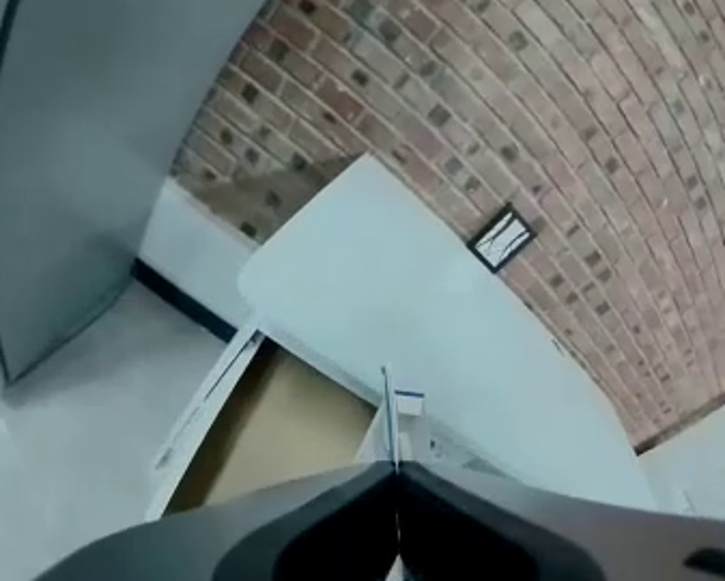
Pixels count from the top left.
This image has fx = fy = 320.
What depth does the camera see the drawer at <261, 427> at?
Approx. 41.1 cm.
Please determine whether the surface at <429, 287> is closer to the camera than the surface at <272, 171>. (Y/N)
Y.
how about the surface at <474, 239>, is it farther than 40 cm from the camera
(Y/N)
Y.
Roughly how much farther back than the surface at <405, 291> is the surface at <661, 319>?
Approx. 44.7 cm.
